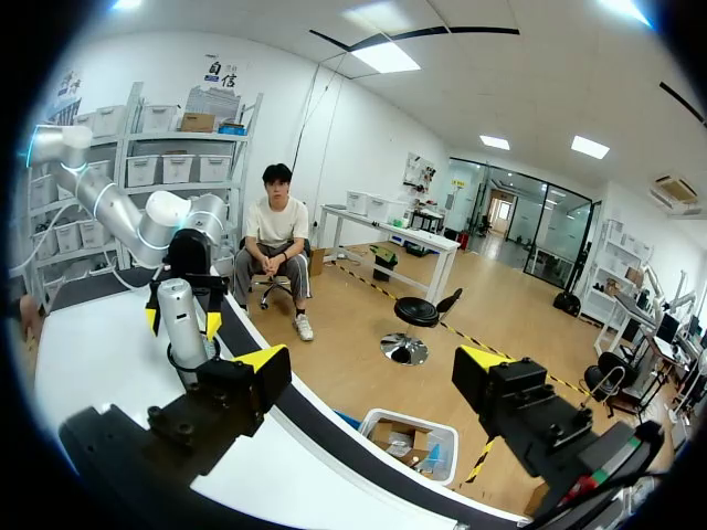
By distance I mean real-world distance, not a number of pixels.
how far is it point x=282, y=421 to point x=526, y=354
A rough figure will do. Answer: about 2.3m
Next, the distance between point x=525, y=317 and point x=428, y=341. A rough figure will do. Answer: about 1.8m
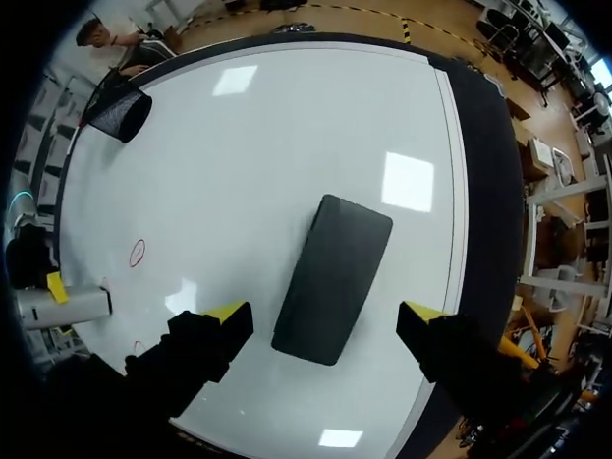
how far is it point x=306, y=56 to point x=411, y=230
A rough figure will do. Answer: about 0.2m
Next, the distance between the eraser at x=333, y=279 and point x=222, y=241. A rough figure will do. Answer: about 0.1m
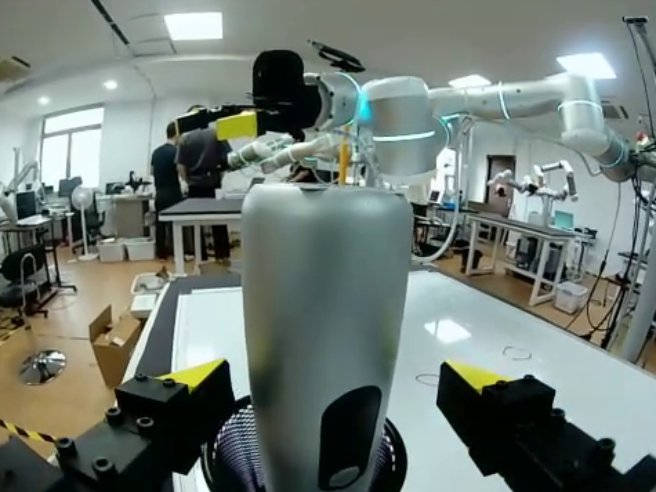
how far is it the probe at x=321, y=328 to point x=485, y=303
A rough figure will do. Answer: about 0.6m
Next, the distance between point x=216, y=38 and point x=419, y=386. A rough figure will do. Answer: about 3.6m
